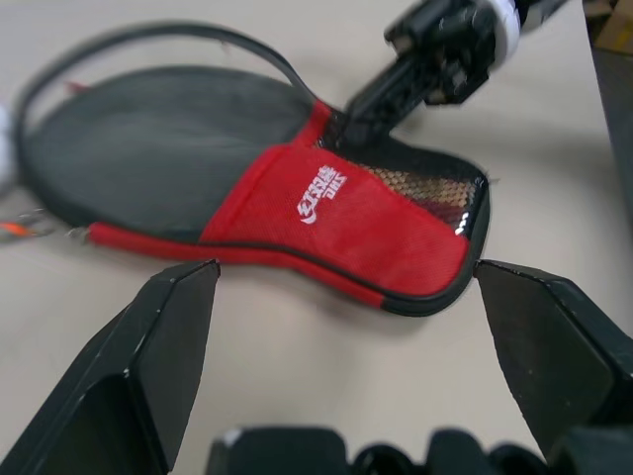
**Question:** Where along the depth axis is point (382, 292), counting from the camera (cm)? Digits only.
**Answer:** 17.3

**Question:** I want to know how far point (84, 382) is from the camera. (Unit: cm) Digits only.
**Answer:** 5.7

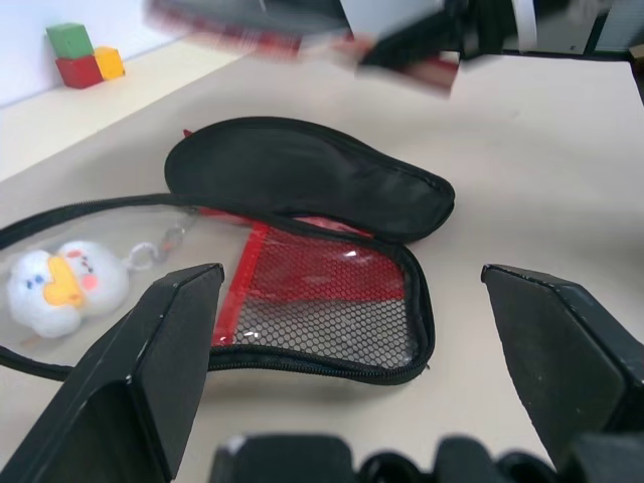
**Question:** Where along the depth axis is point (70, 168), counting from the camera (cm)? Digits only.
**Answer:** 39.1

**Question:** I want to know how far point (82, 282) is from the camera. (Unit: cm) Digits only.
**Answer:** 24.0

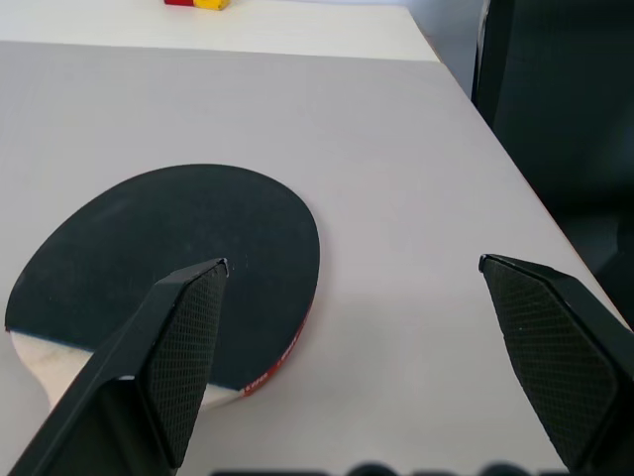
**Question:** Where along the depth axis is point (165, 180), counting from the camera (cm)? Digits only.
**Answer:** 24.6

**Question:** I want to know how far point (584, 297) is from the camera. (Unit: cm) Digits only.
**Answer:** 7.3

